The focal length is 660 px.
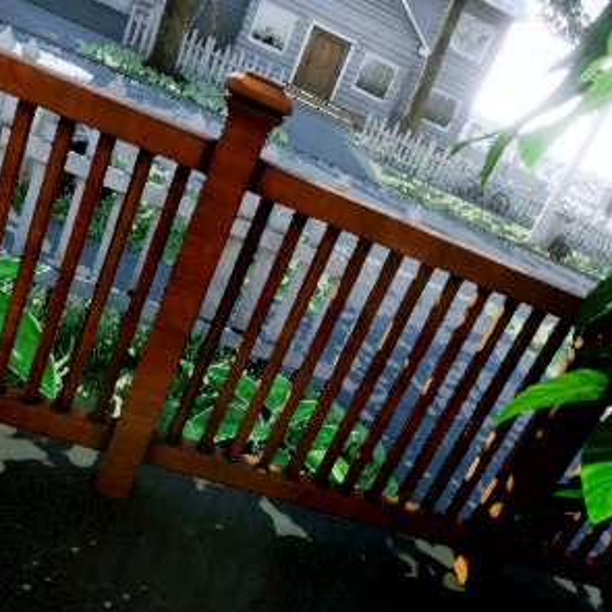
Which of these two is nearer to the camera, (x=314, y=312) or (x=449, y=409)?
(x=449, y=409)

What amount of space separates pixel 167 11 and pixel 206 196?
47.9ft

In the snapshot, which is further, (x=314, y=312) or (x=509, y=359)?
(x=314, y=312)

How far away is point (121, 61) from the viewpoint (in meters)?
14.4

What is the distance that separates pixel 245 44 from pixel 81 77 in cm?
2062

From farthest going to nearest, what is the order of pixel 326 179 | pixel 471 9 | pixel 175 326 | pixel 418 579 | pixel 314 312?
pixel 471 9
pixel 326 179
pixel 314 312
pixel 418 579
pixel 175 326

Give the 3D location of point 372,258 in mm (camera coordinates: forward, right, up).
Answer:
(8243, 846, 574)

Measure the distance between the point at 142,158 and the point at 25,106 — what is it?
241 mm

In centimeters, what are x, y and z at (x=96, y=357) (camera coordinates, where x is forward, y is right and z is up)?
(325, -99, -26)

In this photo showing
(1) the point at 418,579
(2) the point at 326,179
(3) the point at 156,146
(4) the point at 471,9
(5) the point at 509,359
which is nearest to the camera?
(3) the point at 156,146

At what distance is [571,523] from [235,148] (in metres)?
1.46

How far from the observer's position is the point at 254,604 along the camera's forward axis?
5.17ft

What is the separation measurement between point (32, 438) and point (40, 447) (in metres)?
0.04

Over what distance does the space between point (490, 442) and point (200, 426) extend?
3.24 feet

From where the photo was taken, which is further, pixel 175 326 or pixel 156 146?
pixel 175 326

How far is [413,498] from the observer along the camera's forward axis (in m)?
3.14

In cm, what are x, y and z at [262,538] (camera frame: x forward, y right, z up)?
(180, -11, -64)

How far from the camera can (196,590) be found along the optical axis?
1.55 metres

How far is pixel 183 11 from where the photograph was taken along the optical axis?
14.6m

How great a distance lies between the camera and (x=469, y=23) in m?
26.8

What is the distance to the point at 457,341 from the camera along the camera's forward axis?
65.5 inches

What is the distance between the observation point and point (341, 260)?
3.42 meters

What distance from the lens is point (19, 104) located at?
1.40 metres
